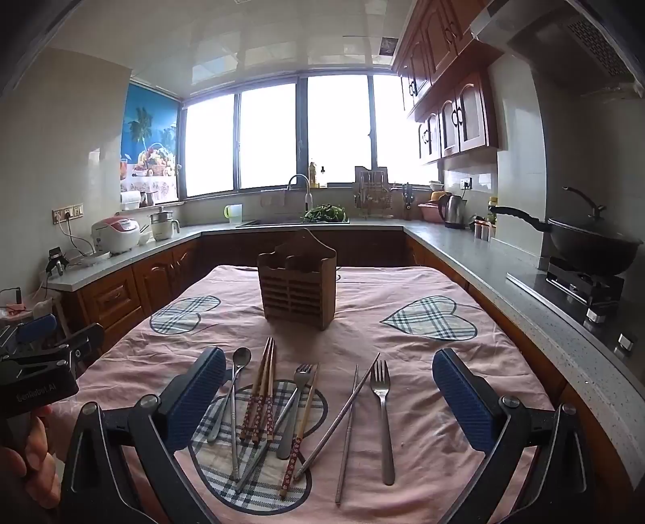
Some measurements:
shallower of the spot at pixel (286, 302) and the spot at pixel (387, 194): The spot at pixel (286, 302).
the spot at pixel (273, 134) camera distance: 2.08 m.
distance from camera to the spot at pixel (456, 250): 0.86 m.
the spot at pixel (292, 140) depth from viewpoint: 2.09 m.
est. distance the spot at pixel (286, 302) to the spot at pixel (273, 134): 2.18 m.
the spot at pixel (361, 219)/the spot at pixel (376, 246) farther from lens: The spot at pixel (361, 219).
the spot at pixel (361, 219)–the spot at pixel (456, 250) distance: 1.06 m.
